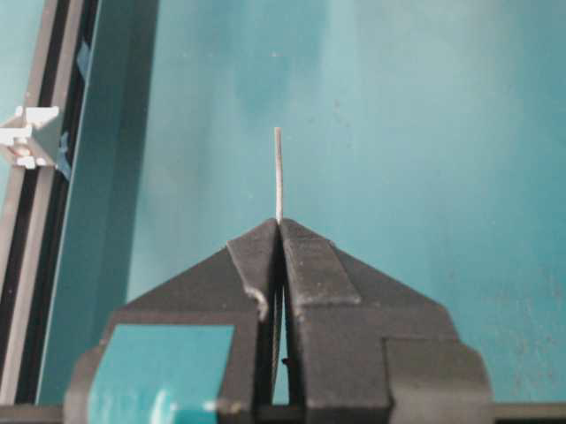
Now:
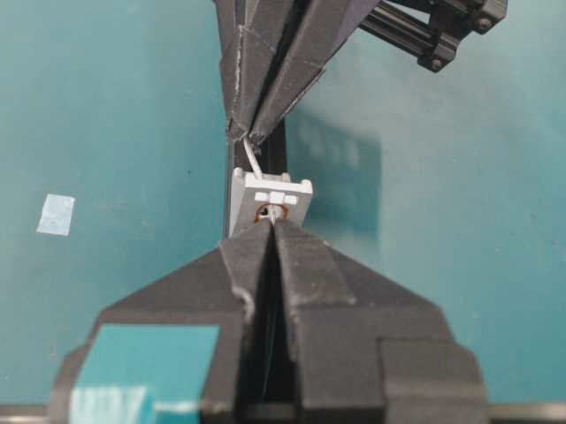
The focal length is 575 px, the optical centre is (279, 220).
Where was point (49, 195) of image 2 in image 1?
out of view
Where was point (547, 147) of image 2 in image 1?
[376, 28]
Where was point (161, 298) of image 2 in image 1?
on the gripper
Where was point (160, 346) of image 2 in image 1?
on the gripper
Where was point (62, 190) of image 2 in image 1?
out of view
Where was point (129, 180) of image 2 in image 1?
out of view
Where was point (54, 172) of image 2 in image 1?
out of view
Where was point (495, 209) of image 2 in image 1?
[299, 100]
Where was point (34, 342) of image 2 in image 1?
out of view
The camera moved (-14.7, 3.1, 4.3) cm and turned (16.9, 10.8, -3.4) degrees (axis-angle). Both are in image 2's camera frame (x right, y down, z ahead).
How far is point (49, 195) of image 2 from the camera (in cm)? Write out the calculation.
Match in image 1: out of view, so can't triangulate
Estimated depth ≈ 21.9 cm
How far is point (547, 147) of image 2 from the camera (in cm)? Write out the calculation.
Match in image 1: (376, 28)
Lens distortion: small
With the camera's turn undone = (376, 28) rotated by (-16.9, -10.8, 3.4) degrees = (270, 209)
Parallax in x = 270 - 547 = -277 px
Pixels from centre = 270 - 279 = -9 px
Depth = (focal length × move right - pixels from centre × move ahead) / parallax = (575 × (-14.7) - (-9) × 4.3) / (-277) = (-8452.5 - (-38.7)) / (-277) = -8413.8 / (-277) = 30.4 cm
